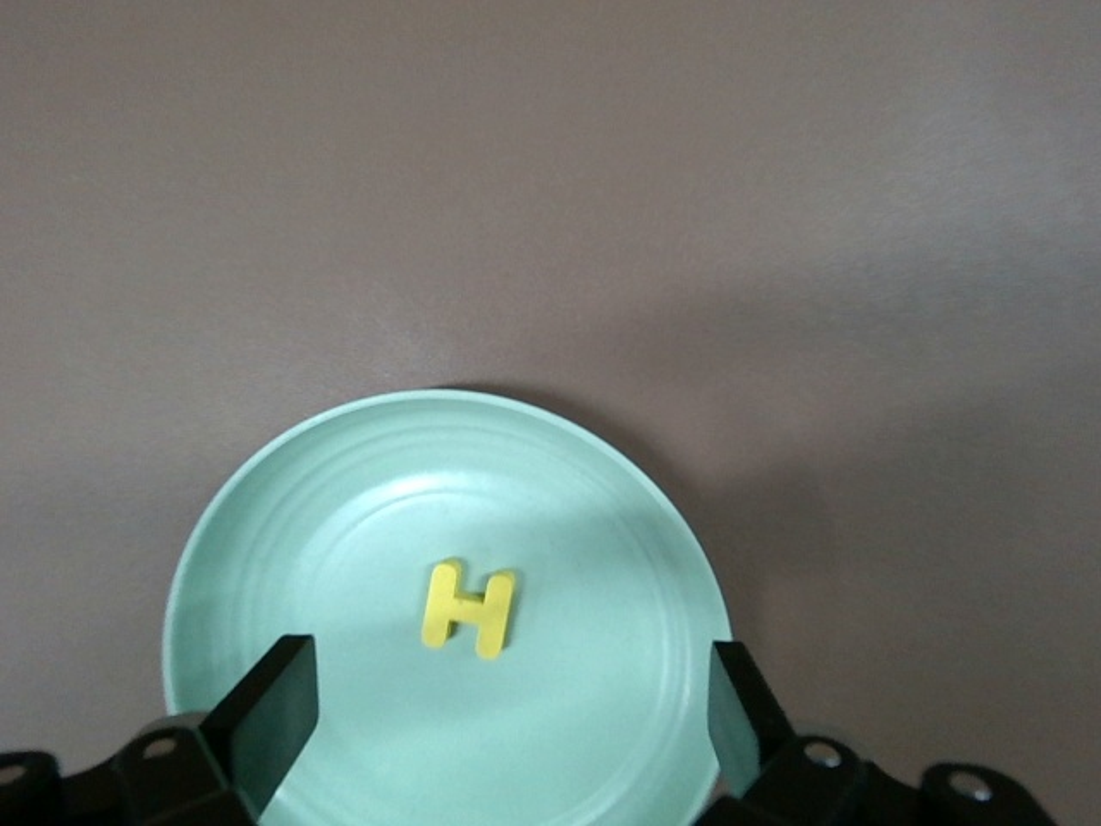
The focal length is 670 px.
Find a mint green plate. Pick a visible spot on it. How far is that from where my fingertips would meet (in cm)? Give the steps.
Where the fingertips would meet: pixel (514, 672), depth ~ 16.4 cm
Mint green plate: pixel (572, 730), depth ~ 24.8 cm
Ahead = object depth - fingertip depth = 24.8 - 16.4 = 8.4 cm
Right of the fingertips ~ 1.6 cm
Down from the fingertips ~ 5.3 cm
Total distance = sqrt(ahead**2 + right**2 + down**2) = sqrt(8.4**2 + 1.6**2 + 5.3**2) = 10.1 cm
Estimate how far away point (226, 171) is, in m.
0.246
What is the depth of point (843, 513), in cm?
24.3
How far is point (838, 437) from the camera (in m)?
0.241
